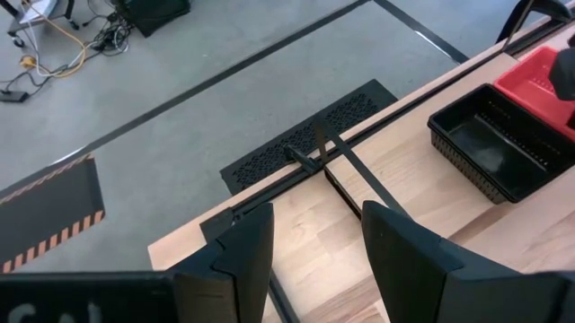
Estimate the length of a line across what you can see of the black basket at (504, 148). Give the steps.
True span ≈ 12.4 cm
Opposite edges: (467, 176), (528, 113)
Apparent span = √((528 − 467)² + (176 − 113)²) = 88 px
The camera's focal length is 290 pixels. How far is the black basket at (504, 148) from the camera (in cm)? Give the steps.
Distance from the camera = focal length × true span ÷ apparent span = 290 × 12.4 ÷ 88 = 40.9 cm
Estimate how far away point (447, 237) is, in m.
0.410
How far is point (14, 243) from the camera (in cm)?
160.4
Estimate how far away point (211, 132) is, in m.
1.744
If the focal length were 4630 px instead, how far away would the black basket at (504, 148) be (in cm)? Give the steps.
Distance from the camera = focal length × true span ÷ apparent span = 4630 × 12.4 ÷ 88 = 652.4 cm
